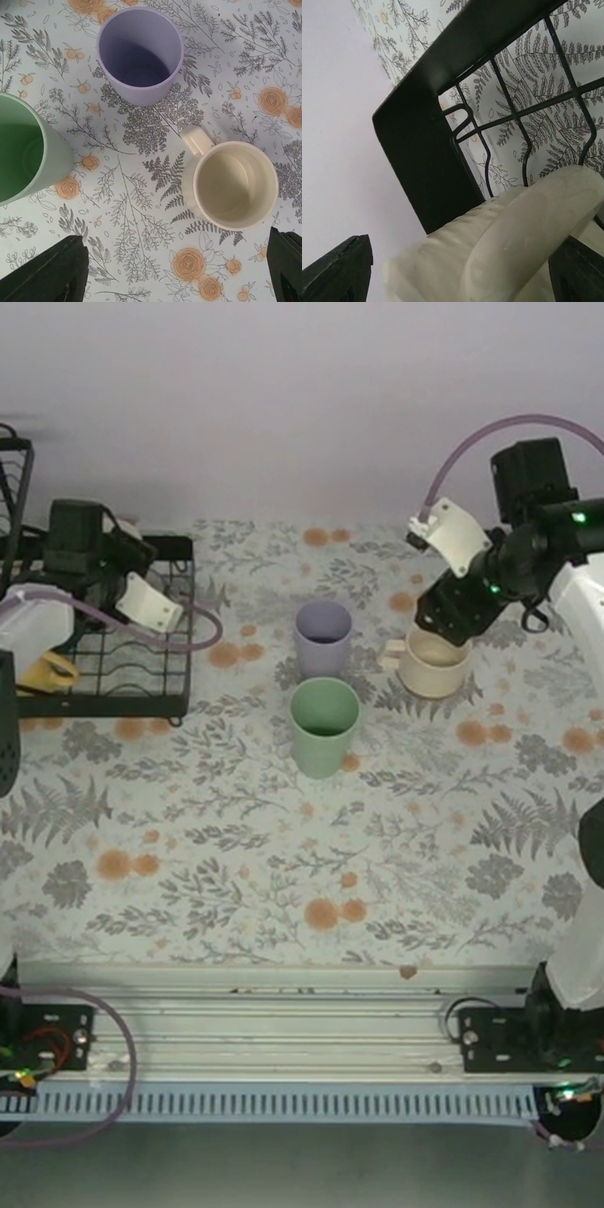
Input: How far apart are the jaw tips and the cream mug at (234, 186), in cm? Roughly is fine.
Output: roughly 26 cm
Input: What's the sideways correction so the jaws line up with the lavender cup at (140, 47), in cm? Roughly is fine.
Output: 5 cm to the left
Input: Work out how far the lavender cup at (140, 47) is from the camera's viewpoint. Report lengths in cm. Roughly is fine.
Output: roughly 30 cm
